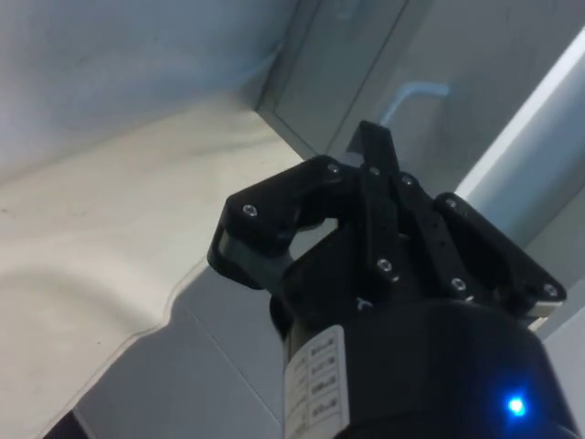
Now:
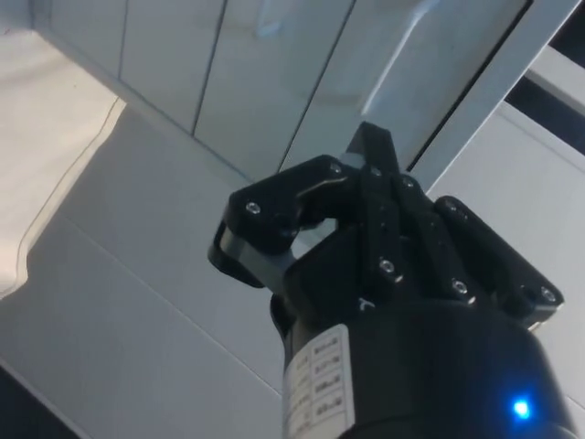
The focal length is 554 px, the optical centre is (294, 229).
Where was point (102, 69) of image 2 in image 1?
[310, 149]
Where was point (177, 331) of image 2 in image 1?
[251, 417]
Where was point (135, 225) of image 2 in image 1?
[232, 304]
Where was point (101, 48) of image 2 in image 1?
[315, 133]
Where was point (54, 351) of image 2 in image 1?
[128, 413]
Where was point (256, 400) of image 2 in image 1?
out of view
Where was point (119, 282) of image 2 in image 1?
[205, 356]
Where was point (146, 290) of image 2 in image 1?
[229, 369]
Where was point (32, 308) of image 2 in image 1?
[118, 367]
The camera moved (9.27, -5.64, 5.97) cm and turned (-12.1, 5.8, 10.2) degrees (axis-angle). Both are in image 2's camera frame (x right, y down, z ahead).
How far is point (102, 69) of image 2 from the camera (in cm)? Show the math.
In image 1: (310, 149)
Lens distortion: small
With the camera's turn undone = (310, 149) rotated by (12.1, -5.8, -10.2) degrees = (227, 27)
Shift in x = 227 - 102 = 125 px
Pixels from centre = 227 - 294 = -67 px
Depth = (focal length · move right - pixels from centre · move ahead) / shift = (554 · 9.27 - (-67) · 5.97) / 125 = (5135.58 - (-399.99)) / 125 = 5535.57 / 125 = 44.3 cm
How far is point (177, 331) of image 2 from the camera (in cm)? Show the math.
In image 1: (251, 417)
Lens distortion: small
With the camera's turn undone = (251, 417) rotated by (12.1, -5.8, -10.2) degrees = (220, 304)
Shift in x = 220 - 177 = 43 px
Pixels from centre = 220 - 294 = -74 px
Depth = (focal length · move right - pixels from centre · move ahead) / shift = (554 · 9.27 - (-74) · 5.97) / 43 = (5135.58 - (-441.78)) / 43 = 5577.36 / 43 = 129.7 cm
